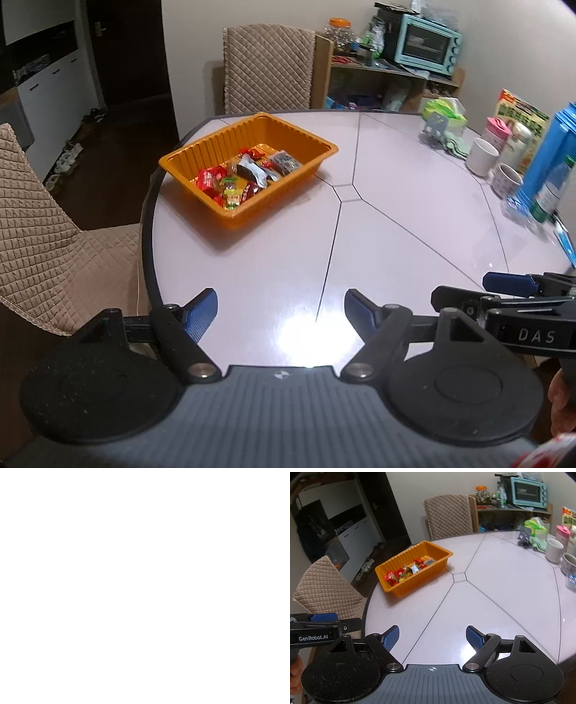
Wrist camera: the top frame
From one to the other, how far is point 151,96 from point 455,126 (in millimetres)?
2990

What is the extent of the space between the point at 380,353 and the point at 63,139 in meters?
2.784

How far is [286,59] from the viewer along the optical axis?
43.85 inches

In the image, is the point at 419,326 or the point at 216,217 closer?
the point at 419,326

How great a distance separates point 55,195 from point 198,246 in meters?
1.987

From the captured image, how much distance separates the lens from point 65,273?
69.1 centimetres

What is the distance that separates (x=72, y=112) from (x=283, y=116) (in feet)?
8.234

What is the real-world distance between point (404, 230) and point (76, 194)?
2.056 meters

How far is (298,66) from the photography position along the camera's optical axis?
1.146 meters

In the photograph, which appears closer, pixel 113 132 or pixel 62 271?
pixel 62 271

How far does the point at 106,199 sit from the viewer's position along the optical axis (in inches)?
59.42

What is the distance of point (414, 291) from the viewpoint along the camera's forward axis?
37.2 centimetres

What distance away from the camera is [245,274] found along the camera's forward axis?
383 millimetres

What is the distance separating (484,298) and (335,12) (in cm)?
158.2

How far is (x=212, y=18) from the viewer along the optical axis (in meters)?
1.046

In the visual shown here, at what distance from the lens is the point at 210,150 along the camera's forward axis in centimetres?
51.3

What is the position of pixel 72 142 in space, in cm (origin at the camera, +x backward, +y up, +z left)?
(-185.9, 79.6, 195.9)

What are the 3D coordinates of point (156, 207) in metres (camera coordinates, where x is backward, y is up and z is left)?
(-0.461, 0.037, 0.231)

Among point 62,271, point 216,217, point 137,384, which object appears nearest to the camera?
point 137,384

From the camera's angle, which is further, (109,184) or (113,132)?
(113,132)

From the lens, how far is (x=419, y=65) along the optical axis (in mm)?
1148

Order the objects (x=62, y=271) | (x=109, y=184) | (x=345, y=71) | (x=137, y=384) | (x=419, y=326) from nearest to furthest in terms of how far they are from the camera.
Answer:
1. (x=137, y=384)
2. (x=419, y=326)
3. (x=62, y=271)
4. (x=345, y=71)
5. (x=109, y=184)

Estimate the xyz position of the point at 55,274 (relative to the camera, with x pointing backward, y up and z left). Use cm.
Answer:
(-66.2, -15.9, 76.6)
